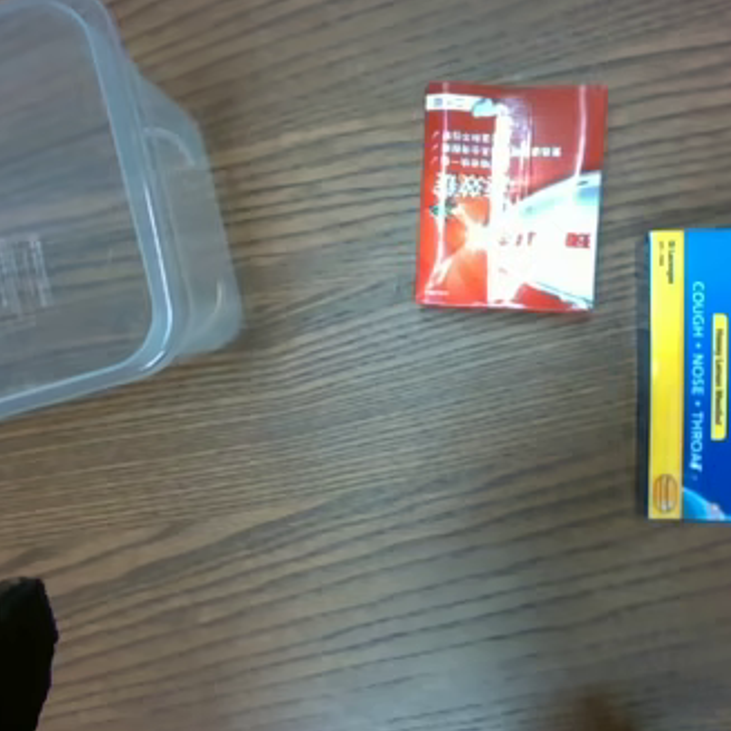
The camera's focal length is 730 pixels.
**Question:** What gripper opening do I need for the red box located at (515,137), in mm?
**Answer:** Roughly 68 millimetres.

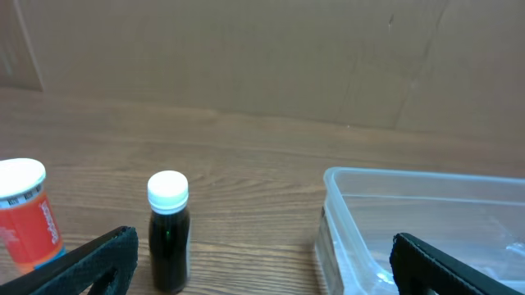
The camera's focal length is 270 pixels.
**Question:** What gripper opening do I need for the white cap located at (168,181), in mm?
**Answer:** Roughly 28 millimetres.

